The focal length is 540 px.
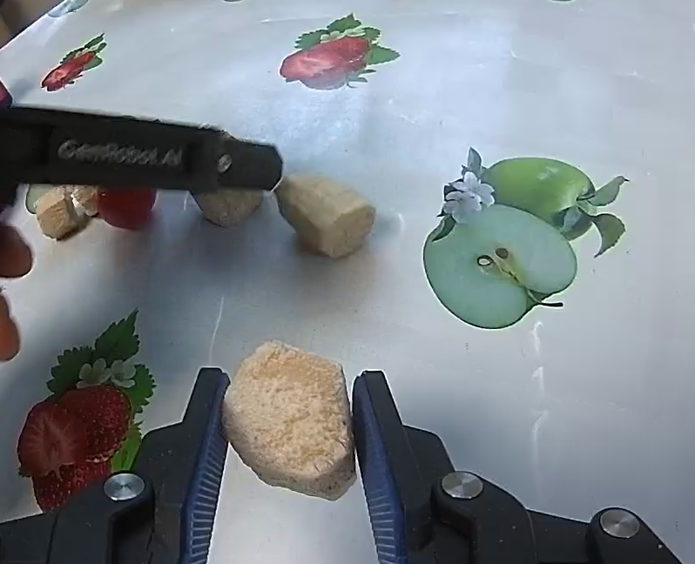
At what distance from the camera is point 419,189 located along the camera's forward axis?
23.4 centimetres

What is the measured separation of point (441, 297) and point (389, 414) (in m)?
0.11

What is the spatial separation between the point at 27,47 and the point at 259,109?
392mm

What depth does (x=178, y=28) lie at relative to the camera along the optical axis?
40.6 cm

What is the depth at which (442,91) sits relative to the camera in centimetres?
27.2

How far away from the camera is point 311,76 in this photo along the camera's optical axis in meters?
0.31

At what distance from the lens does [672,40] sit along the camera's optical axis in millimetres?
265

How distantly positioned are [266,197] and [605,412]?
17.5 cm

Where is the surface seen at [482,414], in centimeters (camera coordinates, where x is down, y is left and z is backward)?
(4.4, -4.5, -17.0)

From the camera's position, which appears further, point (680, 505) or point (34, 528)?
point (680, 505)

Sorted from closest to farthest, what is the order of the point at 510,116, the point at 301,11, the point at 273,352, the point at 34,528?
the point at 34,528
the point at 273,352
the point at 510,116
the point at 301,11

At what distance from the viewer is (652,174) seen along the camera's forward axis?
0.693ft

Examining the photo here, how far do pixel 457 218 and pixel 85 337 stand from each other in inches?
6.81

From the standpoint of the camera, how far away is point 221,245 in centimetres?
23.9

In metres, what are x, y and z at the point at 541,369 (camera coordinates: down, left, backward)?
(0.030, -0.067, -0.174)

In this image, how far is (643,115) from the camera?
234mm

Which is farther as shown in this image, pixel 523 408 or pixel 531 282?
pixel 531 282

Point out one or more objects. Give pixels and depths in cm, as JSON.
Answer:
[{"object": "pale crumbly chunk", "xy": [292, 437], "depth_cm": 10.3}, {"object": "round red tomato", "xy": [128, 206], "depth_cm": 24.3}]
